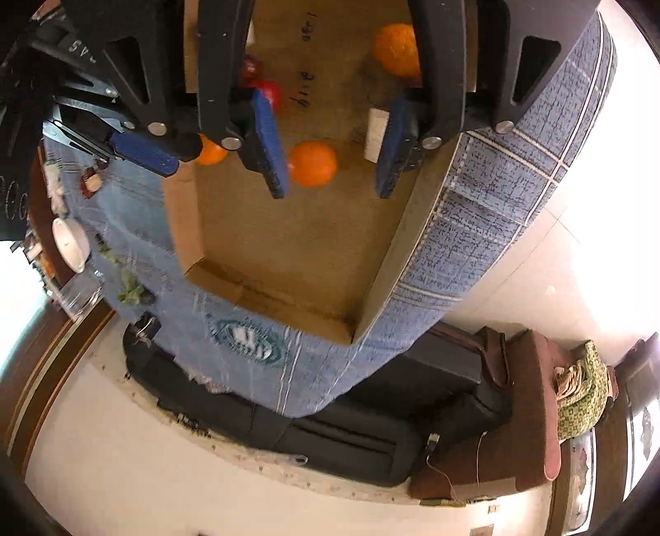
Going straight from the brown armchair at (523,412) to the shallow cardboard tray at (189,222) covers 144.5cm.
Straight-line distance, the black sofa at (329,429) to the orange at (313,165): 135.8cm.
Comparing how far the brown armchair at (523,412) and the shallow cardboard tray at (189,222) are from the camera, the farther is the brown armchair.
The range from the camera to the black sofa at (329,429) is 111.4cm.
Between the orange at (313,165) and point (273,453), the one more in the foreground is the orange at (313,165).
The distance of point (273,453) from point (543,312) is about 165.3cm.
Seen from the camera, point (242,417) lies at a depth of 105.2cm.
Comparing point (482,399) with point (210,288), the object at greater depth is point (482,399).
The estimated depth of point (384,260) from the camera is 20.3cm.
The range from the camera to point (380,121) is 12.6cm.
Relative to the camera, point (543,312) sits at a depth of 103.5cm.
